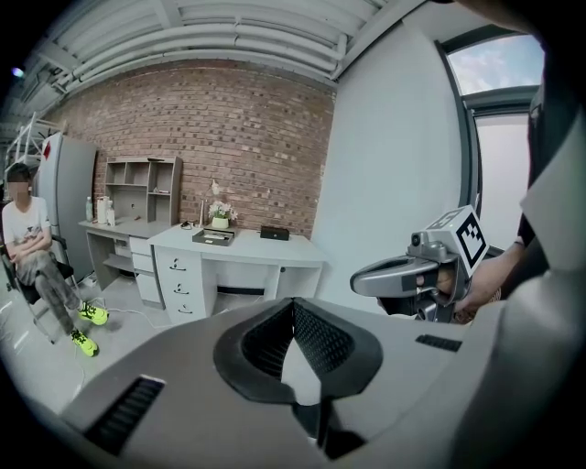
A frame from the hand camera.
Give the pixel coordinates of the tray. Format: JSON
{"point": [211, 237]}

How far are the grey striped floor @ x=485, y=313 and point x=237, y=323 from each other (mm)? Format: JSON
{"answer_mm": null}

